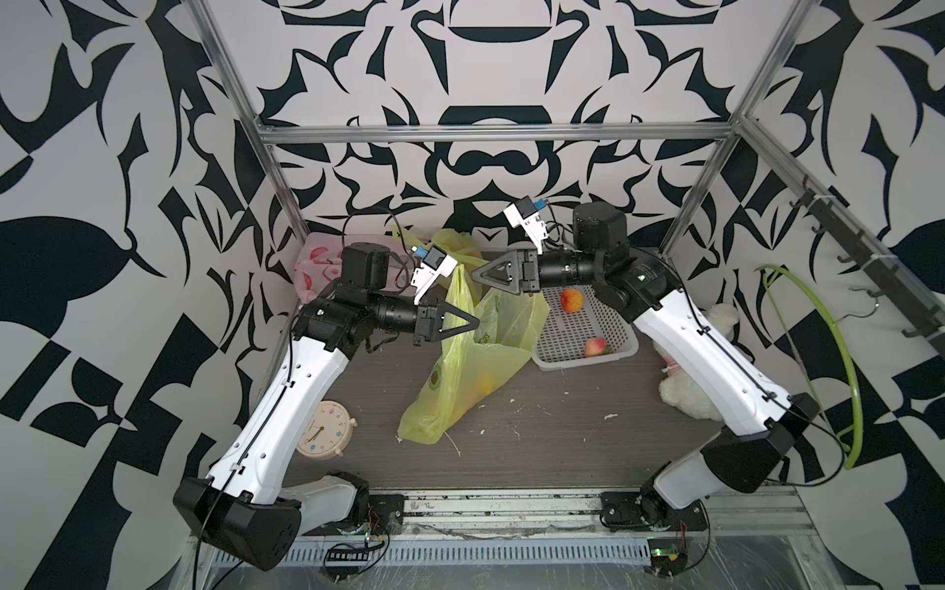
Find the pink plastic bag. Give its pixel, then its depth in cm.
(314, 270), 110.5 cm
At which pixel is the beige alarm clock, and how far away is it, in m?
(328, 432), 0.832 m
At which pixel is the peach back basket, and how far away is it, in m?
(594, 347), 0.929 m
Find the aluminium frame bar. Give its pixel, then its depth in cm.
(266, 132), 92.6 cm
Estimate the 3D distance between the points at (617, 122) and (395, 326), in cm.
78.7
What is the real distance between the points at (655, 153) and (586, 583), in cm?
101.1
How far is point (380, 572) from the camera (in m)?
0.694
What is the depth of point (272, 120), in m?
0.941
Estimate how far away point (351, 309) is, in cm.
49.7
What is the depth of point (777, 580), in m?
0.686
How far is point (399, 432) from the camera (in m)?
0.775
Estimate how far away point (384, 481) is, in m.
0.801
